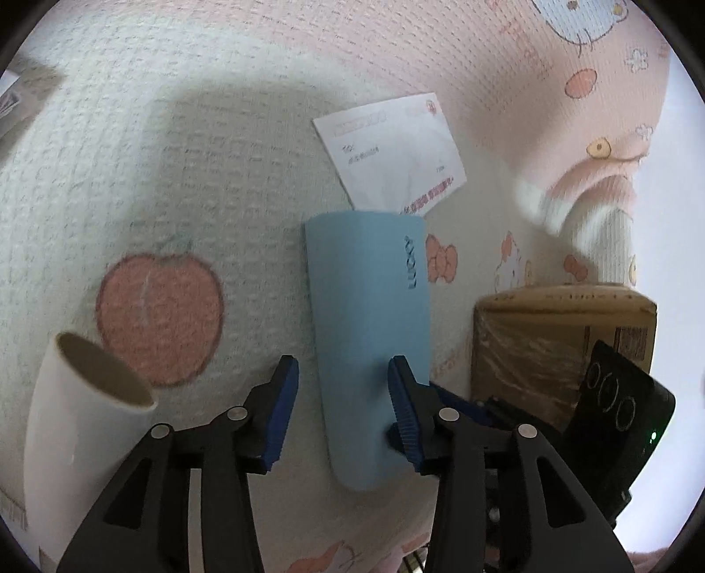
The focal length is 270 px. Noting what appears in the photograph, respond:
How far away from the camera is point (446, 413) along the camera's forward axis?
0.08m

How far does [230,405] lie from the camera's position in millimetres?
106

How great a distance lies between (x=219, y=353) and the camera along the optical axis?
10.4 centimetres

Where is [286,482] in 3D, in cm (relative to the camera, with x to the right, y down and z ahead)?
(-3.7, 10.8, 12.5)

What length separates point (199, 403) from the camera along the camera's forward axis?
0.316 feet

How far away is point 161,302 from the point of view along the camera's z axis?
0.289 ft

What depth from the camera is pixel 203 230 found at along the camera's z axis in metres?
0.10

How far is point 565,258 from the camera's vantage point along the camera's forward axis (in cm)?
40.3

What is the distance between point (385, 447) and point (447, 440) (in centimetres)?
7.3

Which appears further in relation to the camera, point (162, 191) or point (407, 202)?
point (407, 202)

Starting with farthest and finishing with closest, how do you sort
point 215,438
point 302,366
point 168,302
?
point 302,366 > point 168,302 > point 215,438

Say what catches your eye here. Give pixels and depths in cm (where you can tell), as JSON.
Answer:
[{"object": "white envelope", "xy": [390, 152]}, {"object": "white paper cup", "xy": [73, 418]}, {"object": "light blue case marked LUCKY", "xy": [368, 335], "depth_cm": 11.7}]

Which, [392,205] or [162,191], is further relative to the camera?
[392,205]

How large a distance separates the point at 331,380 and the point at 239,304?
0.06m

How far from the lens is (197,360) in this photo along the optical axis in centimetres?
9.7

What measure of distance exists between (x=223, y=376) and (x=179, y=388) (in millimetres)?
21

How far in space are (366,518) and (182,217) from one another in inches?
9.61

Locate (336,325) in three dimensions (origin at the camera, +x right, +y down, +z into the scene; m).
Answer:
(-0.006, 0.014, 0.119)
